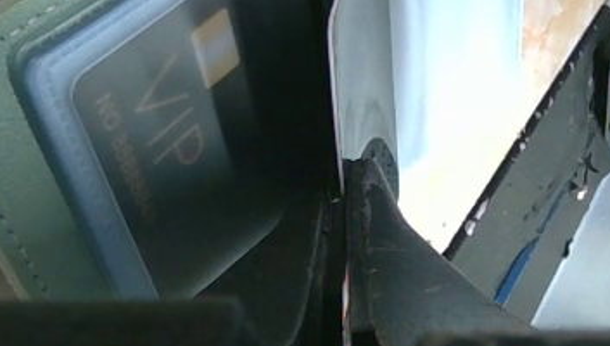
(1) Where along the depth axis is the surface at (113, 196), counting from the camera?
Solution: 108 millimeters
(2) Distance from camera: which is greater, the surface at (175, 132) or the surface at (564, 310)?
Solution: the surface at (564, 310)
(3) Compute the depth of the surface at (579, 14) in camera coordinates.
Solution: 314 millimeters
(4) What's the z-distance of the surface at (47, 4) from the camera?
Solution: 97 millimeters
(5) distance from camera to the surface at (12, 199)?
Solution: 99 millimeters
